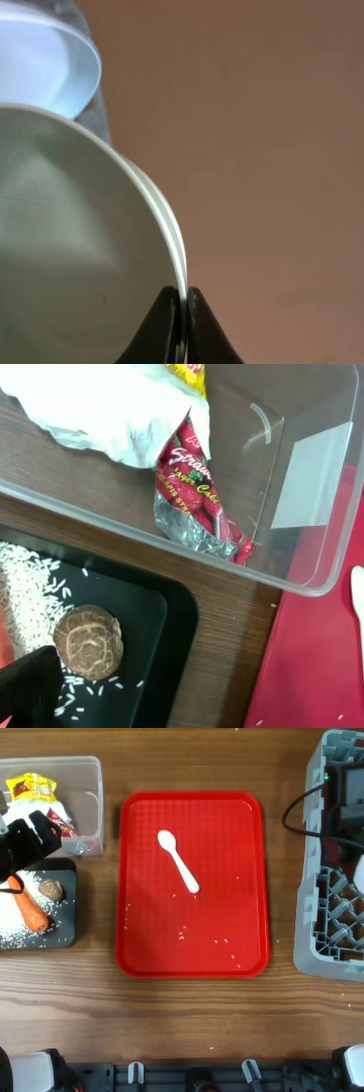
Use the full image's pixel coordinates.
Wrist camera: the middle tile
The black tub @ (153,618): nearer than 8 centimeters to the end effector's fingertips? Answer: No
